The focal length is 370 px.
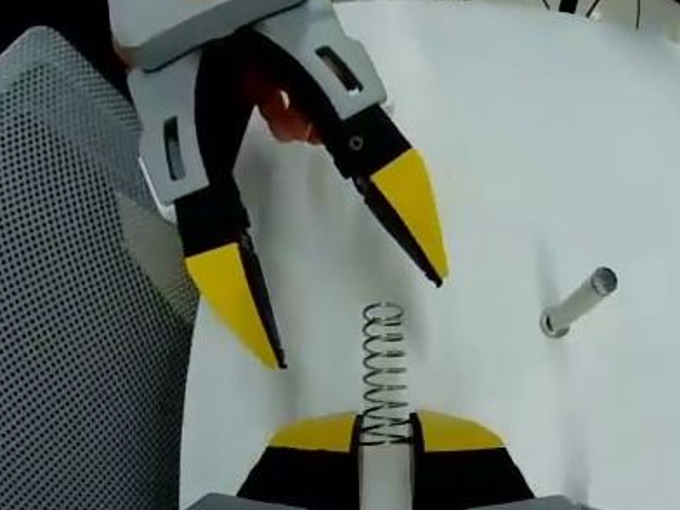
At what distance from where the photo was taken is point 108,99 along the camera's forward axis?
17.4 cm

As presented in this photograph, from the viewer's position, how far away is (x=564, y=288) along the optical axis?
0.578 feet

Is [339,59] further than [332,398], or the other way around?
[332,398]

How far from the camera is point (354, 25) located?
0.336 m

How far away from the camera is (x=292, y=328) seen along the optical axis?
7.45 inches

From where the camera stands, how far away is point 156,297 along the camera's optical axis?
0.697 feet

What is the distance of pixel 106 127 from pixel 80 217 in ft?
0.182

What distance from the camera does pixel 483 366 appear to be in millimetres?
165

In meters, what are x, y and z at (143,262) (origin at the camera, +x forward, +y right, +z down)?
(0.206, -0.123, 0.005)

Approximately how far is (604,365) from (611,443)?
0.143 ft

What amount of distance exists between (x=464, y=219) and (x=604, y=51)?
31.3cm

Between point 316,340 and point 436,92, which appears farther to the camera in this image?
point 436,92

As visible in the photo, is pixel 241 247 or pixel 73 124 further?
pixel 73 124

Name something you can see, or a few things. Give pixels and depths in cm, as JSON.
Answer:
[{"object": "spring", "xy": [384, 346], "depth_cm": 17.8}]

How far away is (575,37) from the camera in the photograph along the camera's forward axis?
11.76 inches

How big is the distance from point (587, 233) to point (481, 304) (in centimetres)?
8.8

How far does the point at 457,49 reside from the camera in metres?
0.294

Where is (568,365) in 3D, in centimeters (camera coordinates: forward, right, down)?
(15.7, 11.6, 5.7)
